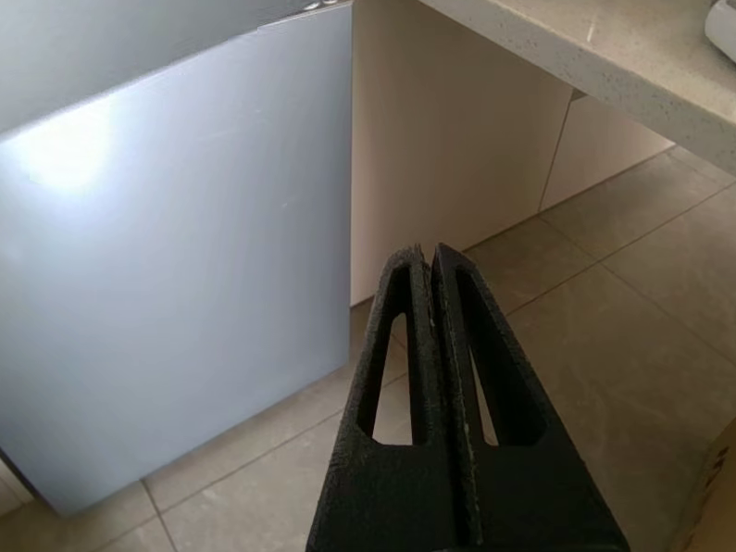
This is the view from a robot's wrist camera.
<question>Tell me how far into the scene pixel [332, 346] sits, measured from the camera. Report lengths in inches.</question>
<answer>Somewhere near 48.9 in.</answer>
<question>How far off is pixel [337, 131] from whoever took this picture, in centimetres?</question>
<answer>Looks like 88.6 cm.</answer>
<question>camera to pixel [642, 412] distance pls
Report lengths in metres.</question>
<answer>Around 1.295 m.</answer>
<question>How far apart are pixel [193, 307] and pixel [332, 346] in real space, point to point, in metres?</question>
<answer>~0.382 m</answer>
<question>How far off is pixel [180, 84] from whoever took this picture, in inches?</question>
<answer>Roughly 27.5 in.</answer>
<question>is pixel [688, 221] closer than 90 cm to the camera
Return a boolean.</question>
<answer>False</answer>
